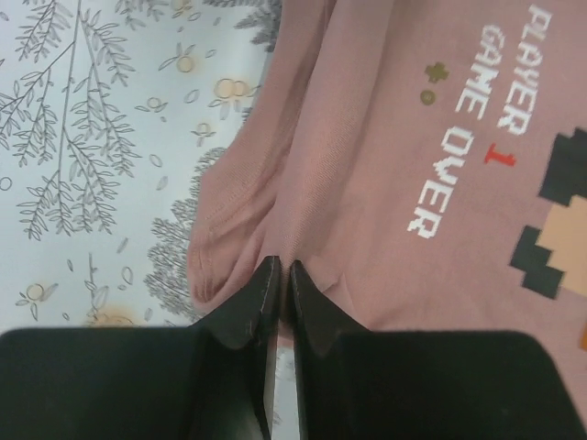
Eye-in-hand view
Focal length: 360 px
<question>Camera distance of point column 175, row 247?
1. 18.2 centimetres
2. 8.9 centimetres
3. 4.4 centimetres</question>
<answer>1</answer>
<question>Could you tell me how far apart point column 481, row 303 and point column 175, row 247 really are?
1. 3.6 centimetres
2. 14.9 centimetres
3. 30.1 centimetres
4. 7.3 centimetres</question>
<answer>2</answer>
<question>the depth at point column 577, row 346?
1. 16.9 centimetres
2. 32.9 centimetres</question>
<answer>1</answer>
<question>Point column 535, row 212 — depth?
1. 8.0 centimetres
2. 17.2 centimetres
3. 37.0 centimetres</question>
<answer>2</answer>
<question>Depth reading at point column 29, row 41?
1. 38.4 centimetres
2. 17.9 centimetres
3. 8.4 centimetres
4. 3.9 centimetres</question>
<answer>2</answer>
